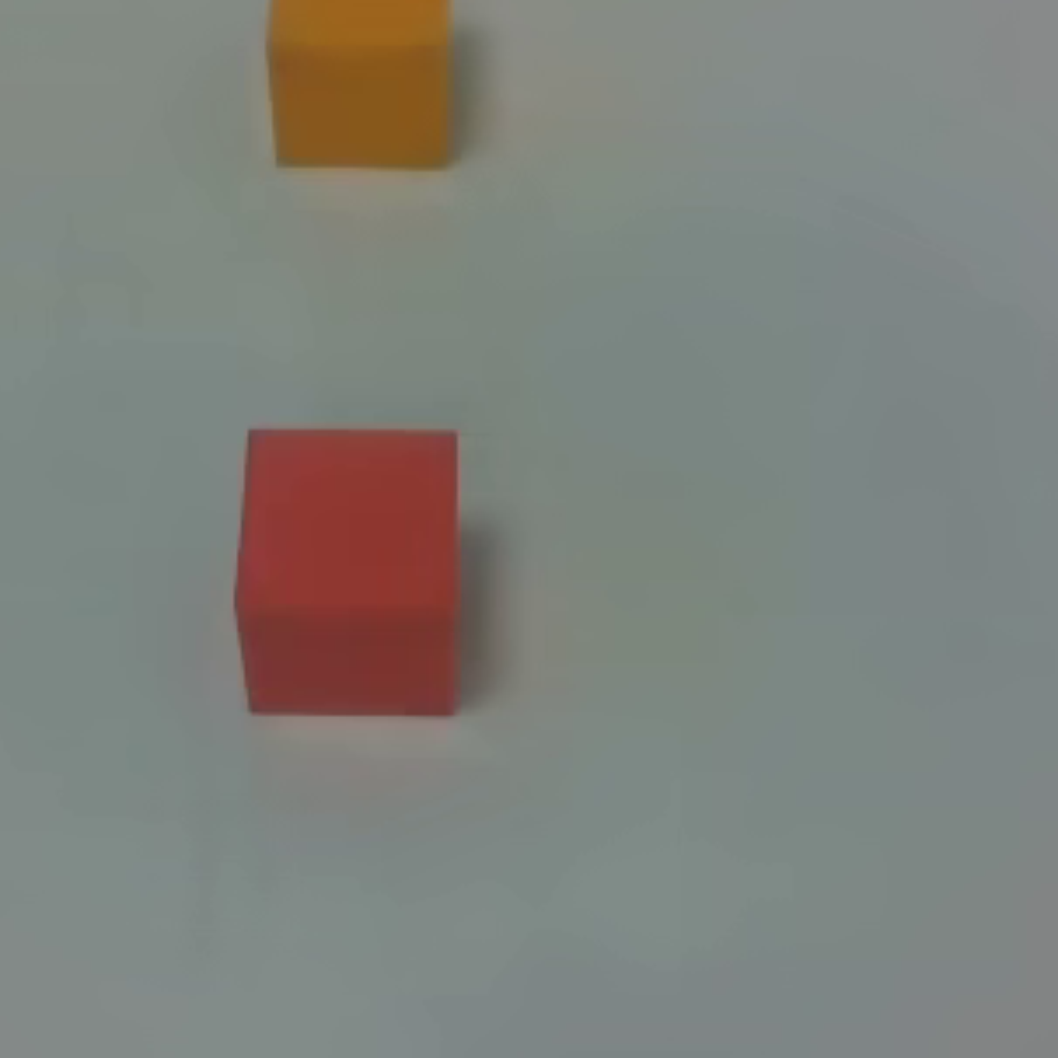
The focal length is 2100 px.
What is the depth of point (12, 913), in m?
0.392
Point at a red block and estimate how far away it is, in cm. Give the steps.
Pixel: (343, 595)
Endpoints: (347, 431), (347, 714)
Span in the image = 714 - 431 = 283 px
True span ≈ 5.6 cm
Distance from the camera = focal length × true span / span in the image = 2100 × 5.6 / 283 = 41.6 cm
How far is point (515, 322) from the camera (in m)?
0.477
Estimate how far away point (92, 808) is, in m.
0.404
